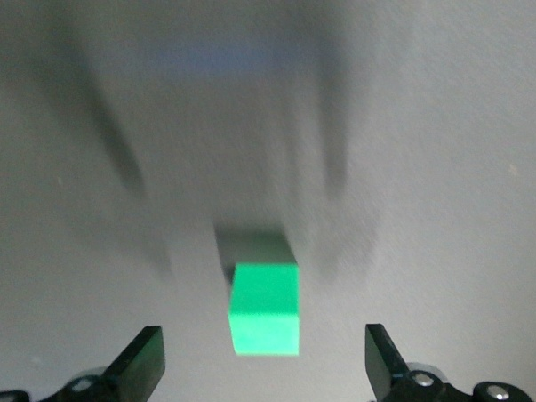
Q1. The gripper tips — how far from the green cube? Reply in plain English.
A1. 0.019 meters away.

